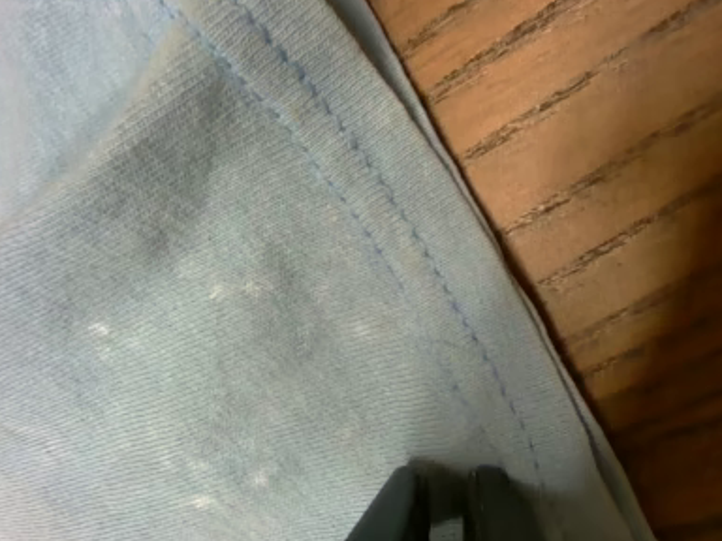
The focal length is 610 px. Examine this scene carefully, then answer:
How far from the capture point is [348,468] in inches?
4.02

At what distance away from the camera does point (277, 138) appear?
98 millimetres

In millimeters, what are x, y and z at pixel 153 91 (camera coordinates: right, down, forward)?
(-33, -29, 104)

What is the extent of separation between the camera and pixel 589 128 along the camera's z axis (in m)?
0.08

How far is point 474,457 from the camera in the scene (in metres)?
0.09

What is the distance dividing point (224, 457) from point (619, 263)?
0.07 meters

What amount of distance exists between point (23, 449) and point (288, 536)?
0.203ft

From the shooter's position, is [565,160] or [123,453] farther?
[123,453]

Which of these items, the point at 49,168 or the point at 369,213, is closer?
the point at 369,213

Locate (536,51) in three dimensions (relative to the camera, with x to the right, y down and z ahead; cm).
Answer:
(2.5, -3.1, 8.3)

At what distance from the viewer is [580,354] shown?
0.09 meters

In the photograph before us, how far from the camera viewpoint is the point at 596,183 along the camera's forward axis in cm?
8.2

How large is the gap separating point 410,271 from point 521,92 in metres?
0.03

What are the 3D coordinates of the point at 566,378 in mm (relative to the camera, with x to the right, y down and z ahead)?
(31, 16, 87)

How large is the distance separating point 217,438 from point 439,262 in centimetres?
5.2

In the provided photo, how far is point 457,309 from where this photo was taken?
0.298ft

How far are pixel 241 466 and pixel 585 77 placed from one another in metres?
0.09

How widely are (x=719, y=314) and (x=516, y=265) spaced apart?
29 mm

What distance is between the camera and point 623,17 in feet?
0.25

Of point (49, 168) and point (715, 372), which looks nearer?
point (715, 372)

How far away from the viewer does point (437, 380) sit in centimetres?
9.4
